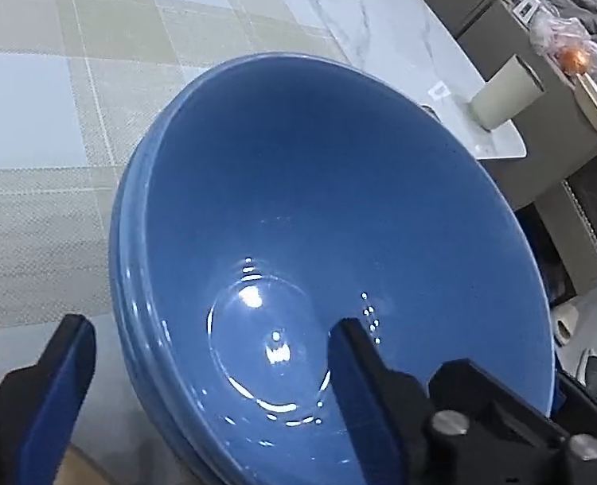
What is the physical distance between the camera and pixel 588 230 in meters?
2.04

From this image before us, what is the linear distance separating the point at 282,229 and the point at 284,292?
31mm

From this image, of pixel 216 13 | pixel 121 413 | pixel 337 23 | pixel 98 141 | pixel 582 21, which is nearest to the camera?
pixel 121 413

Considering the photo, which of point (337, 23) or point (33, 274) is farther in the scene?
point (337, 23)

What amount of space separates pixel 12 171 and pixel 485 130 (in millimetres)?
1094

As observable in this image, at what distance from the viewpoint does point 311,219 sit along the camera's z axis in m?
0.24

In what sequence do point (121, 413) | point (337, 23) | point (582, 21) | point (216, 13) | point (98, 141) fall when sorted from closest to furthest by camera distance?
point (121, 413)
point (98, 141)
point (216, 13)
point (337, 23)
point (582, 21)

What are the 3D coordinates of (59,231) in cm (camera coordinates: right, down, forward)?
(-11.5, -0.4, 21.5)

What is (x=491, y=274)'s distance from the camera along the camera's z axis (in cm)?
24.3

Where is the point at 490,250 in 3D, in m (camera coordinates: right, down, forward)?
(0.102, 0.005, 0.244)

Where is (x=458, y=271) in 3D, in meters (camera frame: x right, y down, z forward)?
(0.086, 0.016, 0.251)

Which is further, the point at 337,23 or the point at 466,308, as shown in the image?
the point at 337,23

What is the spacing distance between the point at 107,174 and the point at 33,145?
0.143ft

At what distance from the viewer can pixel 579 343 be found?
88.95 inches

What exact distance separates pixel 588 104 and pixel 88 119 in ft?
5.24

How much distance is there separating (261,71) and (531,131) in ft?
5.37

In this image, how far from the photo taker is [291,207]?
23.4cm

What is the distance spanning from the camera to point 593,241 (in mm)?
2027

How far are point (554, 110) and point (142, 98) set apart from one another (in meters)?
1.58

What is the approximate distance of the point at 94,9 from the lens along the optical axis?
0.987 feet

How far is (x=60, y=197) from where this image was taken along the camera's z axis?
0.22 metres

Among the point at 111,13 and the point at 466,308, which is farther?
the point at 111,13

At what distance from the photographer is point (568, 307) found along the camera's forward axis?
7.469 ft
